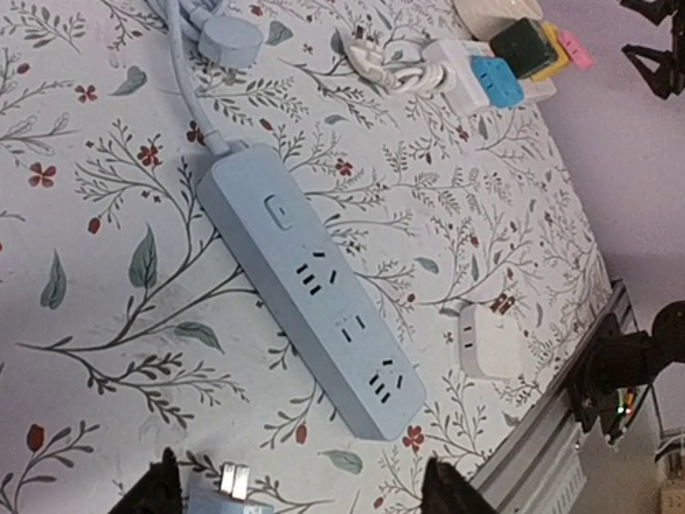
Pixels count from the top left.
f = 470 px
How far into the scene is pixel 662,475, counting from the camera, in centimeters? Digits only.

60

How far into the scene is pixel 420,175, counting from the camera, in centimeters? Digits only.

37

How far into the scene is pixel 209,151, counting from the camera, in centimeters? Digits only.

25

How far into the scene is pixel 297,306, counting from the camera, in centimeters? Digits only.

22

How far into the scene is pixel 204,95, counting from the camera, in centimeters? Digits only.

26

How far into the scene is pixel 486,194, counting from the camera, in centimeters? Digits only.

43

